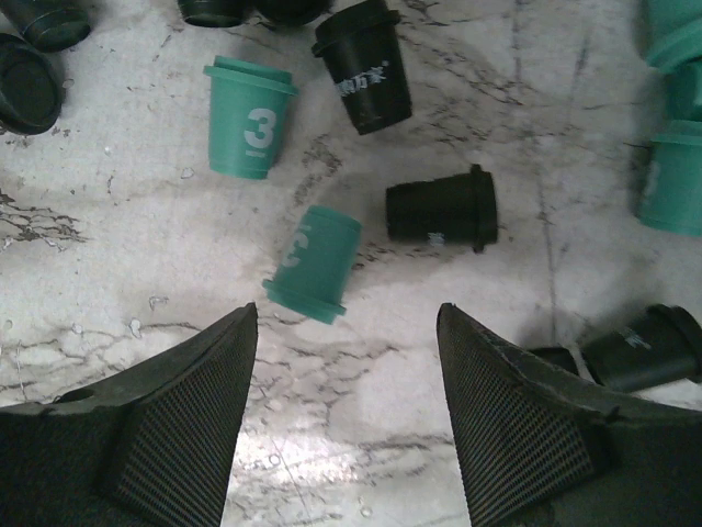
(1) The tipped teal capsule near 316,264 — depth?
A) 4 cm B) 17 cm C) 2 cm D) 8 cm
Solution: B
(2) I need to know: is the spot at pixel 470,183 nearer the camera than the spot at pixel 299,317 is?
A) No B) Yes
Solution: B
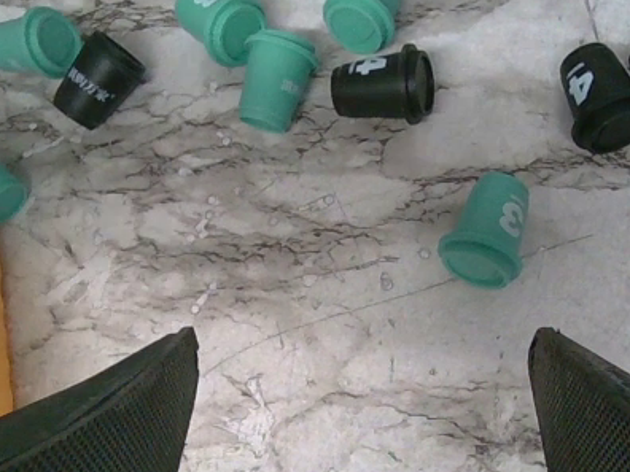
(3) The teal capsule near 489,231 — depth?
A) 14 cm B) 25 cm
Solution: B
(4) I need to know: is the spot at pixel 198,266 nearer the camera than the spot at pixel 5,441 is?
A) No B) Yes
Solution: A
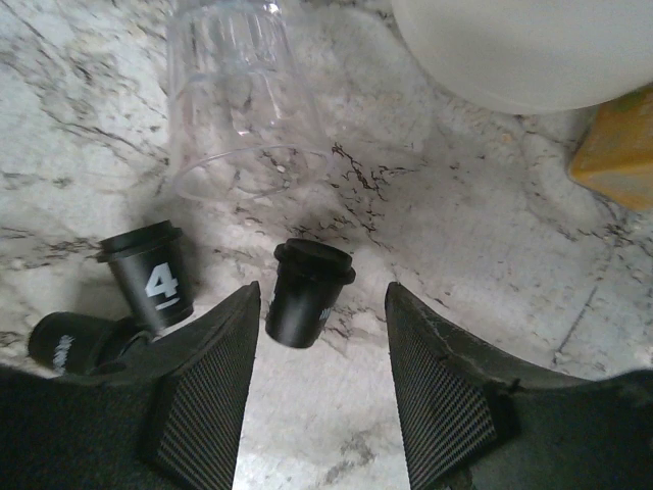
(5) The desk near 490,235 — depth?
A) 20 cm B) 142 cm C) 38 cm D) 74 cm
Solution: A
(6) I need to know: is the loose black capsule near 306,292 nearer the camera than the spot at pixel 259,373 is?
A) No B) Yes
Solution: B
